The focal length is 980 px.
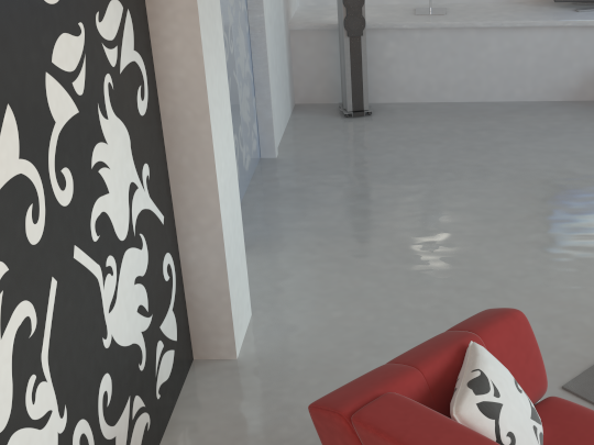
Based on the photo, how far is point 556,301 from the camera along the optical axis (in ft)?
15.6

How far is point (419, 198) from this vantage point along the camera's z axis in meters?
6.00

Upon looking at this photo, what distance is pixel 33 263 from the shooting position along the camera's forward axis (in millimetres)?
2773

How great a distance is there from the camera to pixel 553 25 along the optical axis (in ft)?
23.8

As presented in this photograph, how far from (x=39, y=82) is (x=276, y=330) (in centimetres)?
217

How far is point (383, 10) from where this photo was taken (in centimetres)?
780

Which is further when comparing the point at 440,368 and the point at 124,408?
the point at 124,408

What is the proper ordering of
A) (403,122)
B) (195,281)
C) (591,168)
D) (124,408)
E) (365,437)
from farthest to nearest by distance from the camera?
(403,122) > (591,168) > (195,281) > (124,408) > (365,437)

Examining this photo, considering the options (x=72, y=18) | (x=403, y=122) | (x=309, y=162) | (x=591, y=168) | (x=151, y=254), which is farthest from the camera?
(x=403, y=122)

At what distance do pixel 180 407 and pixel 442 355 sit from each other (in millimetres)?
1477

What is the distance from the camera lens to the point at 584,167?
6285 mm

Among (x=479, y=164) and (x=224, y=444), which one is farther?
(x=479, y=164)

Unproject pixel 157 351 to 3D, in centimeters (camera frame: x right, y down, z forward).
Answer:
(-55, 51, 395)

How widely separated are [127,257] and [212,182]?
0.67 meters

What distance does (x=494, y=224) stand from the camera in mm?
5591

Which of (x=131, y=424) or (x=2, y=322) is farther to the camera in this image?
(x=131, y=424)

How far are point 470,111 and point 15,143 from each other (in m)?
5.23

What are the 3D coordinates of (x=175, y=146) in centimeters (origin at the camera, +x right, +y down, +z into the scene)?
(-49, -31, 408)

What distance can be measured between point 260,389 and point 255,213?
6.10 ft

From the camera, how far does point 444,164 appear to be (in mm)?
6483

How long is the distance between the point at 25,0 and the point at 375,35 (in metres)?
5.03

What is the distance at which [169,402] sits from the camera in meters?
4.12

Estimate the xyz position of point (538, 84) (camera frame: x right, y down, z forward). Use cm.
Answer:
(189, -109, 751)
